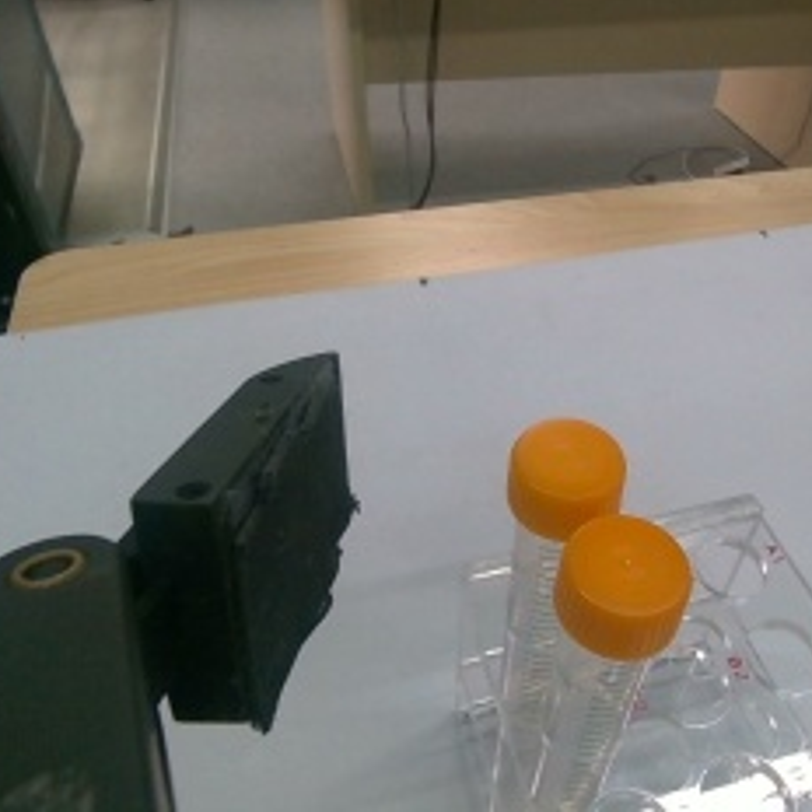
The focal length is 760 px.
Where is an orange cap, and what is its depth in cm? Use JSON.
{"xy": [621, 593], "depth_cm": 11.4}
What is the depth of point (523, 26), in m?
1.443
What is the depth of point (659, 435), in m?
0.310
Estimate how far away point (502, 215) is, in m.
0.471
